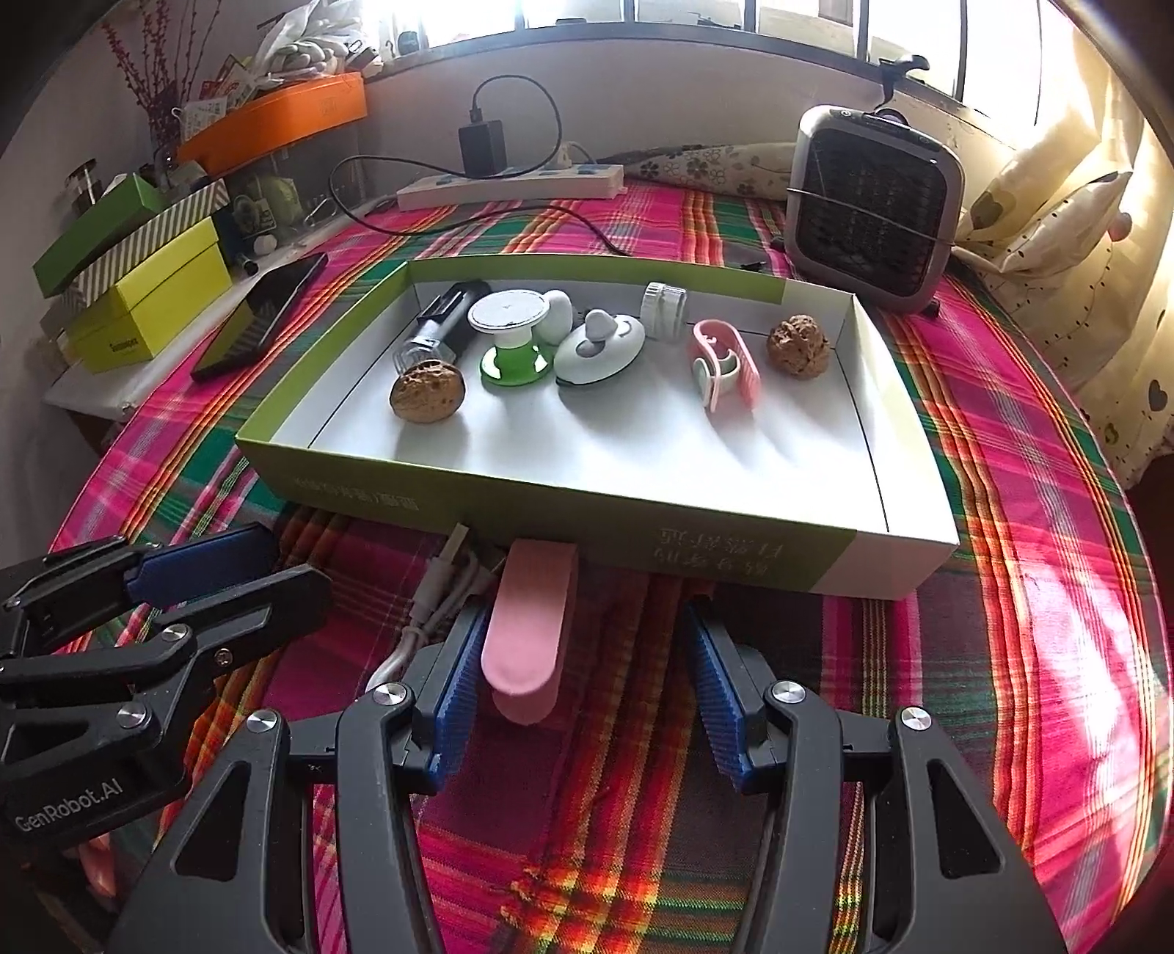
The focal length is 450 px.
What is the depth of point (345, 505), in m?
0.142
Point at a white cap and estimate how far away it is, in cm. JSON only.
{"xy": [664, 310], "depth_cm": 18.8}
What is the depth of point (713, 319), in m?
0.186
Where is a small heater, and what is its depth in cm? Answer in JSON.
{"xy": [872, 205], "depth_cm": 19.7}
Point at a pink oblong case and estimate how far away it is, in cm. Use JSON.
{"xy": [529, 635], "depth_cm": 10.0}
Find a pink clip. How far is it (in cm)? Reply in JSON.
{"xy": [723, 362], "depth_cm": 17.5}
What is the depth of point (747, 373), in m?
0.169
